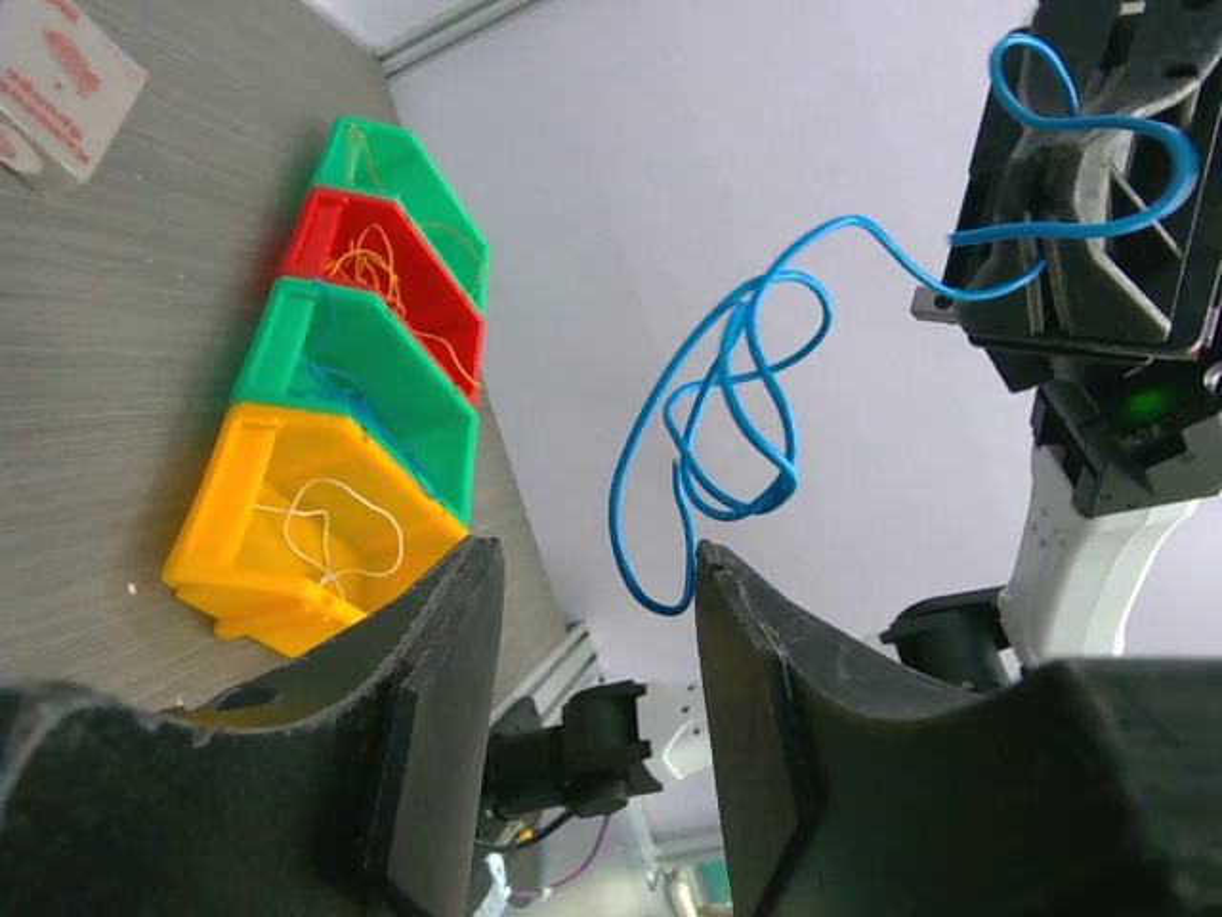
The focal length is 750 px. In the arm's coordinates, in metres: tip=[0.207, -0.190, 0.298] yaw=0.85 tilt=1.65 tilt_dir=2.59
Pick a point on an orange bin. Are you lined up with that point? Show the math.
Orange bin: at (249, 593)
Where the gripper would land if it went straight down: left of the image
Gap right in the image ≈ 0.090 m
Gap up in the image ≈ 0.143 m
Image right, in the arm's axes = (cos(yaw), sin(yaw)) = (cos(0.85), sin(0.85)) = (0.660, 0.751)
Image up, in the arm's axes = (-sin(yaw), cos(yaw)) = (-0.751, 0.660)
Move = gap right · image right + gap up · image up = 0.090 · (0.660, 0.751) + 0.143 · (-0.751, 0.660) = (-0.048, 0.162) m
Target = tip + move = (0.207, -0.190) + (-0.048, 0.162) = (0.159, -0.028) m
Distance to move = √((-0.048)² + 0.162²) = 0.169 m
Lined up (within 0.02 m)? 0.169 ≥ 0.02, so no
